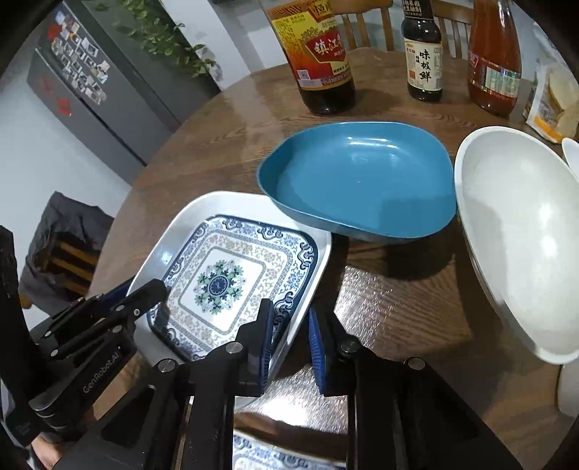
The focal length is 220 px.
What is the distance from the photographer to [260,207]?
172 mm

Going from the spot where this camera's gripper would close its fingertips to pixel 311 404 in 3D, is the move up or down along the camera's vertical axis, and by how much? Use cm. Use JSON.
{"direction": "down", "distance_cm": 5.7}

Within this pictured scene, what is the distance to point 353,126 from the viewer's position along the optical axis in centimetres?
16.0

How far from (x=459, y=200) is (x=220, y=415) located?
11.6 centimetres

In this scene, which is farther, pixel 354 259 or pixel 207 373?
pixel 354 259

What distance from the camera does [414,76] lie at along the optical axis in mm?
159

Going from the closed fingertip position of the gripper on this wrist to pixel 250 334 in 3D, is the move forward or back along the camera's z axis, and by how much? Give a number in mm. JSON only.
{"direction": "back", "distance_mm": 41}

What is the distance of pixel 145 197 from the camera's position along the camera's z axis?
28.7 cm

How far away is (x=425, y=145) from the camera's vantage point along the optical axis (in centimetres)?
12.6

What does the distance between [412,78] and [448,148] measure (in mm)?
102

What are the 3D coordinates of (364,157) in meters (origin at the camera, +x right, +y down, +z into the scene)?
(0.061, -0.071, 0.159)

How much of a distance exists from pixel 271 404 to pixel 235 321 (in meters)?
0.06

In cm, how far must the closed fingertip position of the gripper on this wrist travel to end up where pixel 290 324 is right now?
0.9

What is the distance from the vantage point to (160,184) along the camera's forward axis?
283 millimetres

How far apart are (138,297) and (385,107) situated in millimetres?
294

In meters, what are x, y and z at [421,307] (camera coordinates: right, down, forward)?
(0.079, 0.036, 0.112)

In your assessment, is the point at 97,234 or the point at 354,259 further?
the point at 97,234

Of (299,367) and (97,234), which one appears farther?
(97,234)

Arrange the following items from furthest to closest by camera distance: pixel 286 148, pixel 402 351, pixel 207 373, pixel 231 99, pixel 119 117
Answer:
pixel 119 117 > pixel 231 99 > pixel 286 148 > pixel 402 351 > pixel 207 373

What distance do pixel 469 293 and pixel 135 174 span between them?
1.69m

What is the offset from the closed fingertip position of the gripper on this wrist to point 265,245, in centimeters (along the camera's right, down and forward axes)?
(-1.7, -3.8, 3.1)

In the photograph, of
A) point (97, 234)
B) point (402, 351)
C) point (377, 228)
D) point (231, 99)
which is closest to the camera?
point (402, 351)

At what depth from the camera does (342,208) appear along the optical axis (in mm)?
146

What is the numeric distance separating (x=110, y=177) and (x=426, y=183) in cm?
187.5

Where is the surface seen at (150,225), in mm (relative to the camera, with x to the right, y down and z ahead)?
(-174, -28, 245)

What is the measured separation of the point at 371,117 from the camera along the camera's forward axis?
19.3 cm

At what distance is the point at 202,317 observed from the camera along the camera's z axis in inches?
5.93
